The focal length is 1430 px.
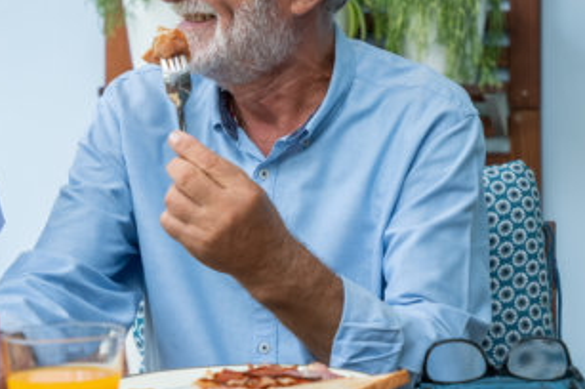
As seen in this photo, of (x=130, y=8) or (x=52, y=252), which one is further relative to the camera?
(x=130, y=8)

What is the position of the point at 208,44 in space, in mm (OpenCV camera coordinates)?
(-104, -186, 1776)

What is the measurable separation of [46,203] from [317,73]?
3.53 ft

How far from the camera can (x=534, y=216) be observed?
1.94 meters

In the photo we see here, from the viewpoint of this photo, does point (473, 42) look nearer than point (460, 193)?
No

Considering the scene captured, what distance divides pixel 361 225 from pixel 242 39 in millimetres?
272

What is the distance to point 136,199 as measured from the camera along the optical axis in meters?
1.77

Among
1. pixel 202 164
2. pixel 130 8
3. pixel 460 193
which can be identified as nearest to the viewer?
pixel 202 164

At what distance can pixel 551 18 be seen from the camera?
2676mm

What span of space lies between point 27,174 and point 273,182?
3.71ft

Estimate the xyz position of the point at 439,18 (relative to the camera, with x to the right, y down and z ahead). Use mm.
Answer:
(252, -303, 2474)

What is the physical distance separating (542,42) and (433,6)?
0.31 meters

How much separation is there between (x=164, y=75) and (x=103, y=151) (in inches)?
5.1

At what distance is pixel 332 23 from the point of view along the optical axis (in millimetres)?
1900

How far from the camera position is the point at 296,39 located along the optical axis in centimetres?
181

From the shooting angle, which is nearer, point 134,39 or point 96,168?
point 96,168

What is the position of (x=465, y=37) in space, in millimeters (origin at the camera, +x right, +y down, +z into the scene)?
(298, -271, 2481)

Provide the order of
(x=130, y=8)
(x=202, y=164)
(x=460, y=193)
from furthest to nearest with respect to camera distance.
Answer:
1. (x=130, y=8)
2. (x=460, y=193)
3. (x=202, y=164)

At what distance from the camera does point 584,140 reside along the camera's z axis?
2696 millimetres

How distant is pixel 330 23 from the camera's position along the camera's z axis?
6.21ft

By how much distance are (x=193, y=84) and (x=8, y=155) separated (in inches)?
40.2

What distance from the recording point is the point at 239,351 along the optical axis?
5.72ft

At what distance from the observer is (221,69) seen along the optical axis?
5.77 feet
